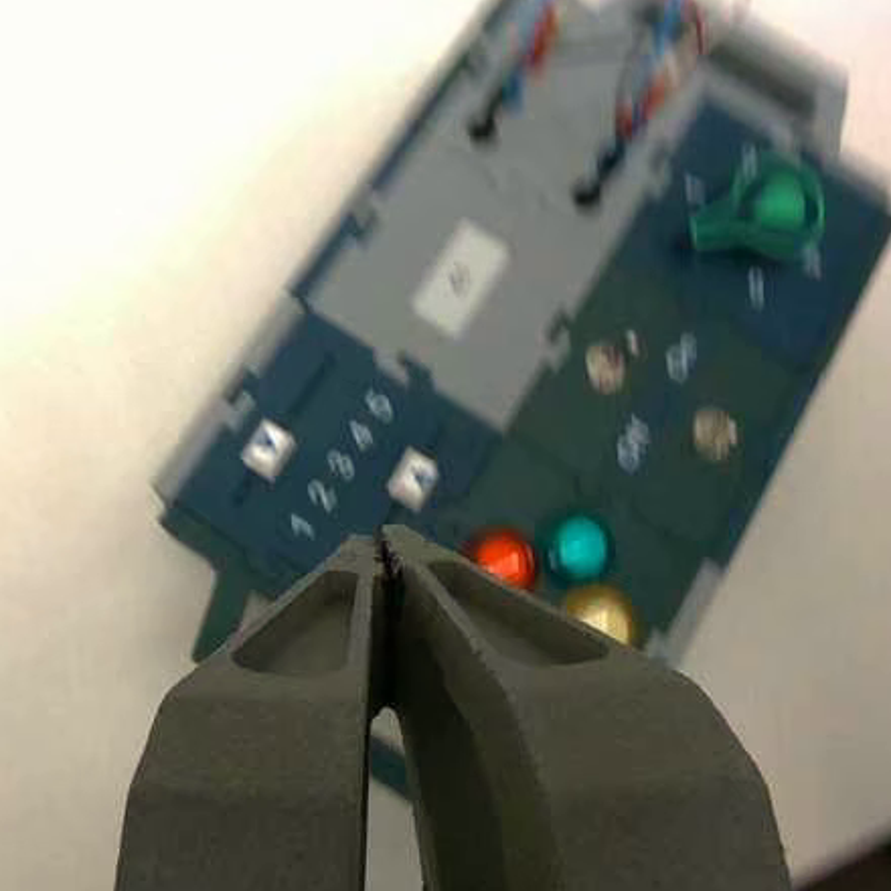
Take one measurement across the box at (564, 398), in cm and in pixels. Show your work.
Actual span ≈ 22.1 cm
Edge pixels: (328, 233), (746, 525)
Span in the image = sqrt((746 - 328)^2 + (525 - 233)^2) = 510 px
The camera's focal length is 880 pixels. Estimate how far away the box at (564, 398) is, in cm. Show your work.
Depth = focal length * actual span / span in the image = 880 * 22.1 / 510 = 38.1 cm
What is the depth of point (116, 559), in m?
0.43
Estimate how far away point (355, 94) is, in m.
0.50
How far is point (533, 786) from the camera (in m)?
0.07
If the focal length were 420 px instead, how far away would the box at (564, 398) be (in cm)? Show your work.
Depth = focal length * actual span / span in the image = 420 * 22.1 / 510 = 18.2 cm
